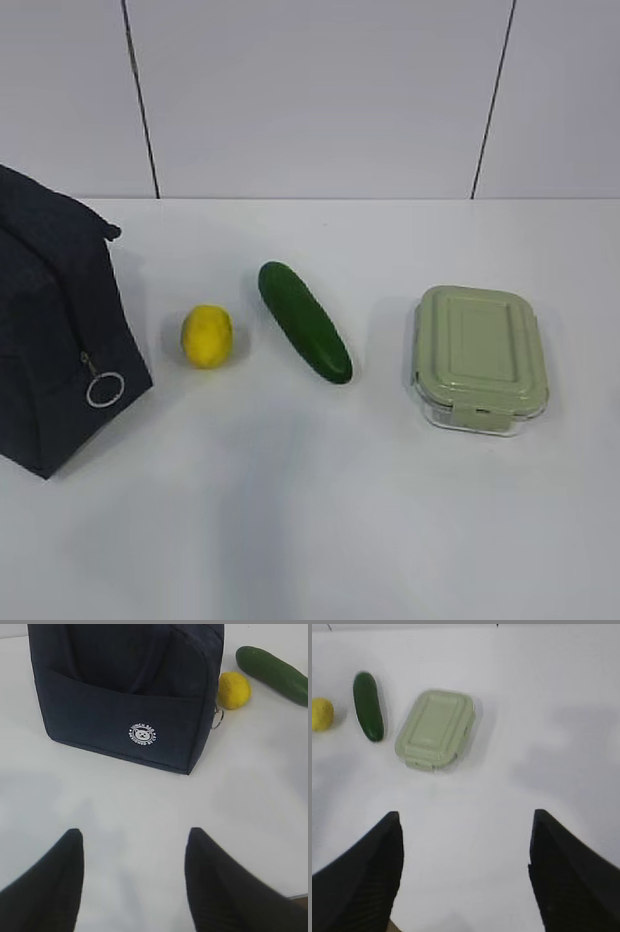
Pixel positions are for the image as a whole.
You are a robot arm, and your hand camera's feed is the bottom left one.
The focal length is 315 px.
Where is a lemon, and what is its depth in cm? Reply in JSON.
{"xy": [234, 690], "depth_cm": 48.5}
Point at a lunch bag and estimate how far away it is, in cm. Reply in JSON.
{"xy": [125, 688], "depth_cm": 35.1}
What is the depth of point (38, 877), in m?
0.083
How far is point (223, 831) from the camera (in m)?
0.380
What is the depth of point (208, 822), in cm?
38.7
